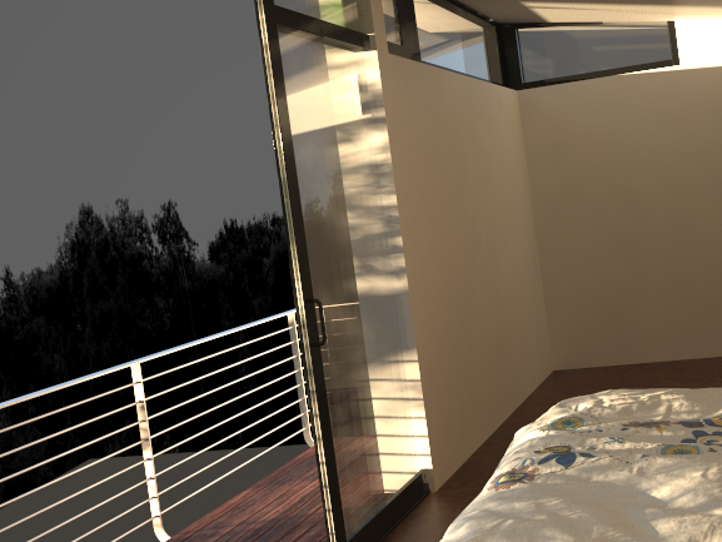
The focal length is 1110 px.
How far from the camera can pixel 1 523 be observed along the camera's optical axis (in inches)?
1392

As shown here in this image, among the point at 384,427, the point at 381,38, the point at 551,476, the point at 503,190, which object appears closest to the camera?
the point at 551,476

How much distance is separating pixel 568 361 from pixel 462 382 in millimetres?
2347

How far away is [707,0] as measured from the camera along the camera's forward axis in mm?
6341

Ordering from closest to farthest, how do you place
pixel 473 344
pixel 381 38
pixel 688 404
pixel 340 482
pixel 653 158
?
pixel 688 404, pixel 340 482, pixel 381 38, pixel 473 344, pixel 653 158

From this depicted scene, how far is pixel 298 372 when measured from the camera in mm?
6386

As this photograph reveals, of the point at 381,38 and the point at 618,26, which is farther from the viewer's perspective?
the point at 618,26

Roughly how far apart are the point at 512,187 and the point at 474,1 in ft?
4.01

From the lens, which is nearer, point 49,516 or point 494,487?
point 494,487

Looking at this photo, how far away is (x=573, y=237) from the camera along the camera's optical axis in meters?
7.59

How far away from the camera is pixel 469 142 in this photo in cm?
622

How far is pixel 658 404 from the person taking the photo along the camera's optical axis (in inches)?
128

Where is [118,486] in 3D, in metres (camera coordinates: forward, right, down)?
(37.41, -7.98, 7.09)

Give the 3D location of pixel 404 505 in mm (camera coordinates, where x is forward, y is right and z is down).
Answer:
(4634, 184, 972)

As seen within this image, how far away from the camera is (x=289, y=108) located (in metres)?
3.97

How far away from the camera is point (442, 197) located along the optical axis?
5566mm

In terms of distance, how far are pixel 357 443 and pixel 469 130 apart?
2.56 m

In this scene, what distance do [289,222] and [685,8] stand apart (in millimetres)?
3875

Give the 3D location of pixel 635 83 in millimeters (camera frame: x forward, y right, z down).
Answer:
(7344, 1855, -1270)

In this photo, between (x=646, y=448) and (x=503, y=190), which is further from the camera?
(x=503, y=190)

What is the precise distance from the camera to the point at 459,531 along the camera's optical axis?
2.33m

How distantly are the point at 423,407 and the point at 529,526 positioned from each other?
2685 millimetres

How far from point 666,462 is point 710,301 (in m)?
5.02
